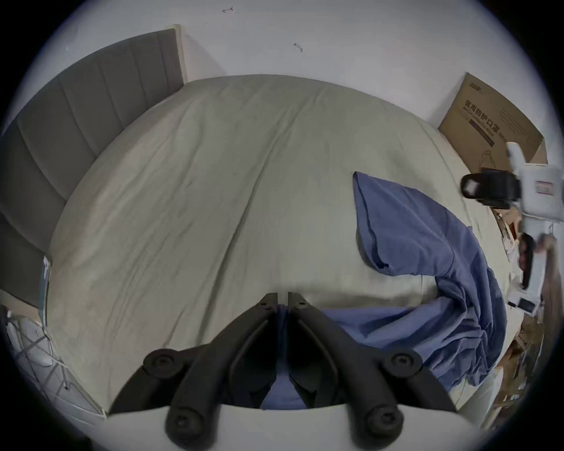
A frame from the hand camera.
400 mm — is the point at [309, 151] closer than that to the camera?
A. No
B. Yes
B. Yes

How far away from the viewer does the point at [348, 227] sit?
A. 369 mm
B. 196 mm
B. 196 mm

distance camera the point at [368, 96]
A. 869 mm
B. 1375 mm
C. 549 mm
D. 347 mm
C. 549 mm

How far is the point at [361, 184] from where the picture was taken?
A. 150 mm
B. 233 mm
B. 233 mm

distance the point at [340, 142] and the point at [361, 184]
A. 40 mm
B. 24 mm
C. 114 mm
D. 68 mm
C. 114 mm

